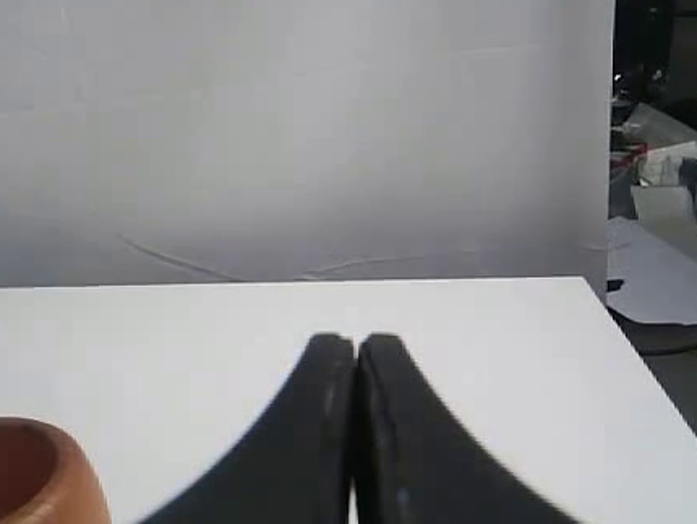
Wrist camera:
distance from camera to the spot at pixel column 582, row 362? Maybe 607 mm.
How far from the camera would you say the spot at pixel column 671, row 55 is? About 3464 mm from the camera.
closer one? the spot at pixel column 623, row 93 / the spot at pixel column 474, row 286 The spot at pixel column 474, row 286 is closest.
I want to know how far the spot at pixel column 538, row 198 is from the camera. Roughly 826 mm from the viewpoint.
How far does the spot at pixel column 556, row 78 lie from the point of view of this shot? The camera is 781 mm from the spot at pixel column 556, row 78.
